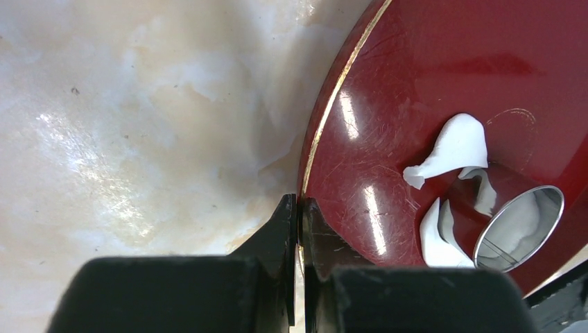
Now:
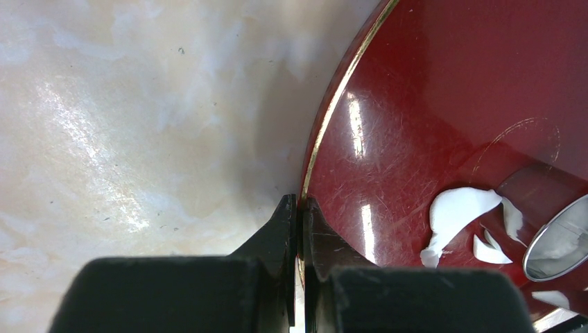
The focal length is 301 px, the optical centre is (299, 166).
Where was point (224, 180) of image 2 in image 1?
[156, 208]
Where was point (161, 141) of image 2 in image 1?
[79, 181]
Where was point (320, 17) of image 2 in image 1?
[217, 34]
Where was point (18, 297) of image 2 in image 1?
out of view
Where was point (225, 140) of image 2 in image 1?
[147, 169]
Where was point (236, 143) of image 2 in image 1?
[159, 170]
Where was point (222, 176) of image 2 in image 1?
[153, 204]
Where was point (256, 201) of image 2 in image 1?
[195, 222]
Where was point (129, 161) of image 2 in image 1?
[50, 205]
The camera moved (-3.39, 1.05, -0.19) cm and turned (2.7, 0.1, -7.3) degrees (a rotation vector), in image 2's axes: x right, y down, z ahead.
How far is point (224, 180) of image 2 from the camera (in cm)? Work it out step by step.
Match in image 1: (156, 208)
Lens distortion: small
Corrected for the turn = (156, 208) rotated by (-2.7, -0.1, 7.3) degrees = (149, 204)
Parallax in x = 149 - 224 = -75 px
Pixels from centre = 149 - 299 = -150 px
Depth = (focal length × move right - pixels from centre × move ahead) / parallax = (301 × (-3.39) - (-150) × (-0.19)) / (-75) = (-1020.39 - 28.5) / (-75) = -1048.89 / (-75) = 14.0 cm
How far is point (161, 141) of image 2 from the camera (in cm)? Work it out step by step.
Match in image 1: (79, 181)
Lens distortion: small
Corrected for the turn = (79, 181) rotated by (-2.7, -0.1, 7.3) degrees = (77, 167)
Parallax in x = 77 - 161 = -84 px
Pixels from centre = 77 - 299 = -222 px
Depth = (focal length × move right - pixels from centre × move ahead) / parallax = (301 × (-3.39) - (-222) × (-0.19)) / (-84) = (-1020.39 - 42.18) / (-84) = -1062.57 / (-84) = 12.6 cm
